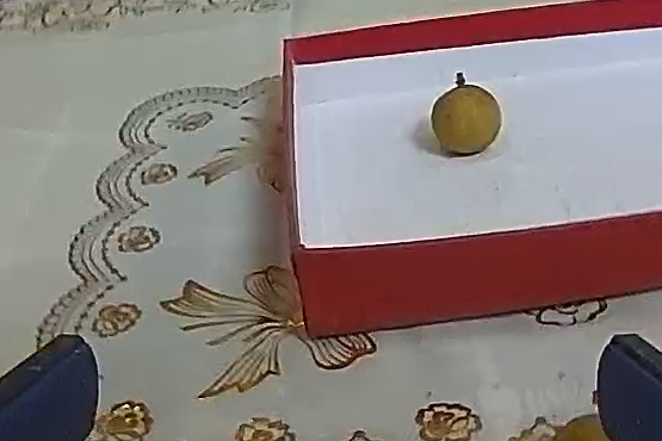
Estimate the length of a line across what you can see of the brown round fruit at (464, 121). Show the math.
Actual span ≈ 3.3 cm
Endpoints: (440, 152), (490, 90)
Apparent span = √((490 - 440)² + (152 - 90)²) = 80 px
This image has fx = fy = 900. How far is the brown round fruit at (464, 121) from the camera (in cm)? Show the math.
Depth = focal length · actual span / apparent span = 900 · 3.3 / 80 = 37.1 cm
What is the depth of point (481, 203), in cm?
34.4
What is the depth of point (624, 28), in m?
0.442
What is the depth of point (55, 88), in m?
0.494
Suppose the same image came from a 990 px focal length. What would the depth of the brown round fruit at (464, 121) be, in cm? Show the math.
Depth = focal length · actual span / apparent span = 990 · 3.3 / 80 = 40.8 cm
